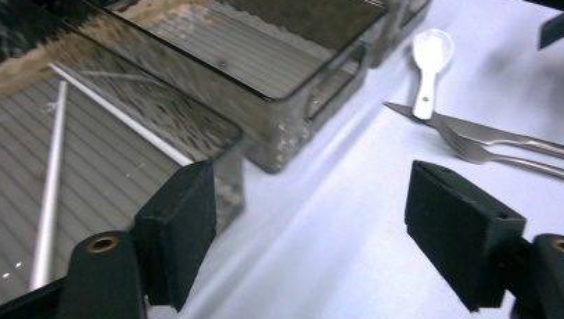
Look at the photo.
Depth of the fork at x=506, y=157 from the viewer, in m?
0.252

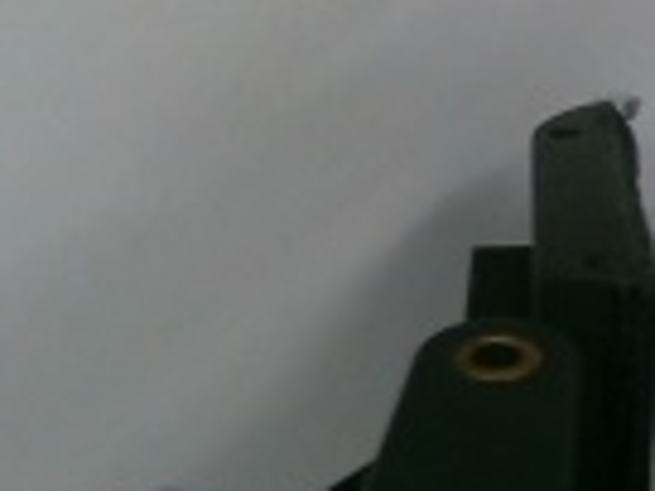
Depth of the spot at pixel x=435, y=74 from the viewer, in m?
0.131

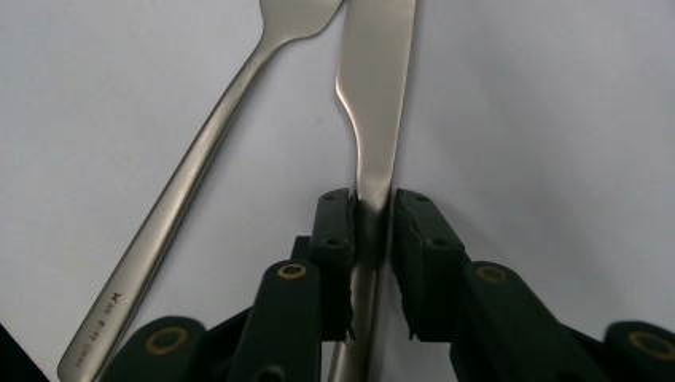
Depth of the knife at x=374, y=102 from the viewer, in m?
0.087

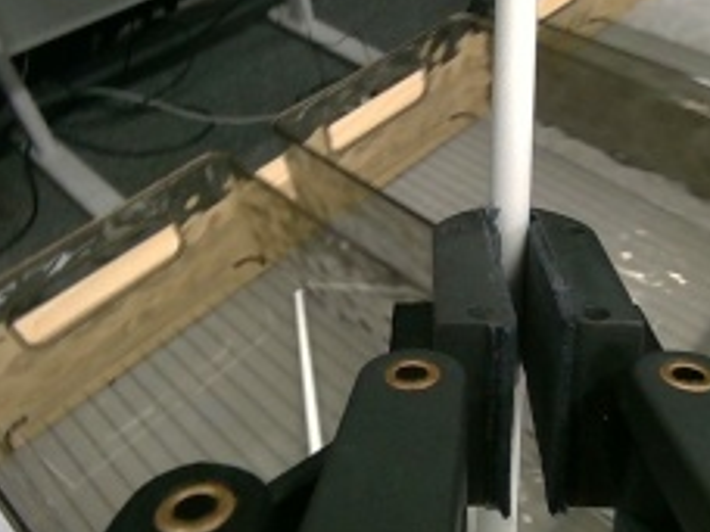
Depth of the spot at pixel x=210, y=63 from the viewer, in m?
1.891

